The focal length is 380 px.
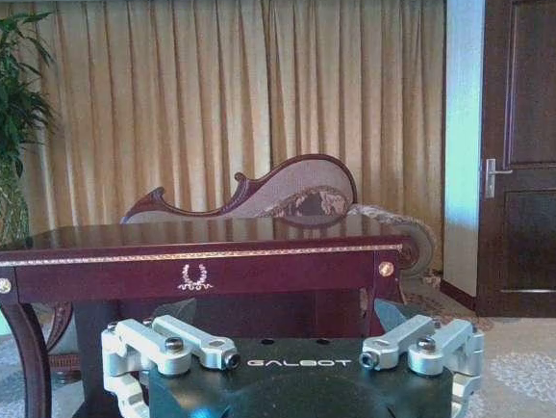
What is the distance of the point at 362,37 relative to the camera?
314.5 cm

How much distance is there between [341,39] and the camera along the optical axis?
3.137 m

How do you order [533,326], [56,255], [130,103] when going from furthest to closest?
[130,103] > [533,326] > [56,255]

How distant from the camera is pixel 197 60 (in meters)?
3.043

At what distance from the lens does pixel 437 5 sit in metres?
3.162

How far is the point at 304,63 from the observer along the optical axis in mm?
3137

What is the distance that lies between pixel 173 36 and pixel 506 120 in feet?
8.103

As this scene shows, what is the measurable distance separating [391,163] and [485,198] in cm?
102.1

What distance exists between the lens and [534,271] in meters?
2.355

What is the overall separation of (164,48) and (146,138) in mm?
725

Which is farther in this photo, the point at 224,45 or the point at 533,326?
the point at 224,45

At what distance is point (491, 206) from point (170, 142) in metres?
2.383

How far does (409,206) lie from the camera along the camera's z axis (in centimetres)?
332.7

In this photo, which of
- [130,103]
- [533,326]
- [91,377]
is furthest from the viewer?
[130,103]

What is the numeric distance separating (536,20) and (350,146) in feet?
4.729

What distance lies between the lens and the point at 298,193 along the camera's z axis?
2.421 meters

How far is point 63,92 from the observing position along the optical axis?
9.819 feet

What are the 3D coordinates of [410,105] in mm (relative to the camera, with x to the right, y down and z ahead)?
(1119, -876, 3234)

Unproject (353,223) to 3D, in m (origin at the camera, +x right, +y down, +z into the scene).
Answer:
(0.250, 0.050, 1.257)

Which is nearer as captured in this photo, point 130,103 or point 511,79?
point 511,79

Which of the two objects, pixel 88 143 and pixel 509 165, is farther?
pixel 88 143

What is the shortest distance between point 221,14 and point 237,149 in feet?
3.512

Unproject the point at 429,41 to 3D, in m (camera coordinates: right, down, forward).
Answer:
(1.261, -1.391, 3.188)
